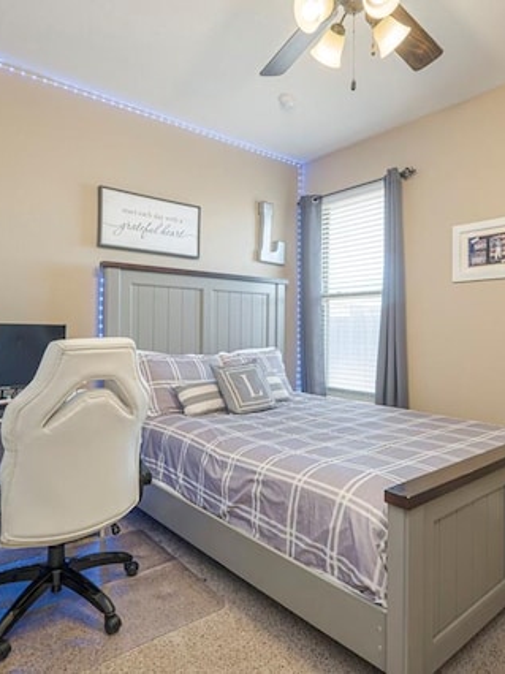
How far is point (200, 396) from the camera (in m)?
2.916
